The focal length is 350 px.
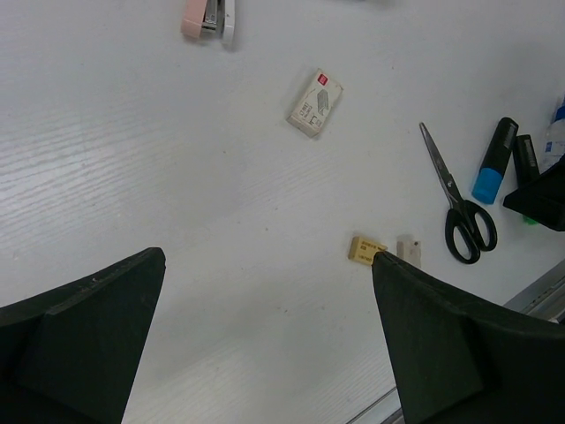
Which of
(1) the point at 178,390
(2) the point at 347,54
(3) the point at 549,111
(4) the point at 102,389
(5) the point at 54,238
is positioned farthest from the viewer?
(3) the point at 549,111

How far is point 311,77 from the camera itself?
321 millimetres

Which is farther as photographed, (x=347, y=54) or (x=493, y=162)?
(x=493, y=162)

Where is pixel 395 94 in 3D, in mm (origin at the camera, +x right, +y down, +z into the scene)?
(118, -126, 351)

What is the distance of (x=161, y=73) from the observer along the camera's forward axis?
277mm

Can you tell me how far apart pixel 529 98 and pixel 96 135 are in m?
0.476

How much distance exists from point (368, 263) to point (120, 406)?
0.245m

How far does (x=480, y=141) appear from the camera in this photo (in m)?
0.385

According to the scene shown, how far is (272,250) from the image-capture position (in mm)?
299

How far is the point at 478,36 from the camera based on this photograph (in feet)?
1.293

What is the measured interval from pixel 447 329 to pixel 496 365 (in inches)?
0.75

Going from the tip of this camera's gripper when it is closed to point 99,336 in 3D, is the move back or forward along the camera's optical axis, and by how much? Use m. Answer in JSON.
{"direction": "back", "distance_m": 0.052}

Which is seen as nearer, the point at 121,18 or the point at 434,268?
the point at 121,18

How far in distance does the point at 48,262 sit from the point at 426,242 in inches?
13.17

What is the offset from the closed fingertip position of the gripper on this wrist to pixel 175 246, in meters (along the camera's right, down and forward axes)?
(-0.077, 0.006, 0.124)

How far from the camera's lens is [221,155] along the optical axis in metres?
0.289

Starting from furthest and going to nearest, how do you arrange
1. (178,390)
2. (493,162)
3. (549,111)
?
(549,111) > (493,162) > (178,390)

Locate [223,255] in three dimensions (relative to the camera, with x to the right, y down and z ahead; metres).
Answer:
(-0.046, 0.032, 0.285)

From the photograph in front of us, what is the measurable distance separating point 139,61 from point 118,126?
2.21 inches

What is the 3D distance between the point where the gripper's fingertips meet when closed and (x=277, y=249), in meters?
0.151

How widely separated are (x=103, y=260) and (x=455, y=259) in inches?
13.24

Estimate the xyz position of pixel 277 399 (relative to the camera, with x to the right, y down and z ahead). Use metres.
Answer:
(-0.001, 0.156, 0.293)

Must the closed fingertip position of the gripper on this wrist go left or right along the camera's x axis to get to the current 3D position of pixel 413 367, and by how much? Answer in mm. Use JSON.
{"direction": "right", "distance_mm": 46}

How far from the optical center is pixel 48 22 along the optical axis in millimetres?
253

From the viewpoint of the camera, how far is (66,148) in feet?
0.828

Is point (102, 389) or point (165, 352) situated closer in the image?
point (102, 389)

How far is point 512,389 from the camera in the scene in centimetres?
6.1
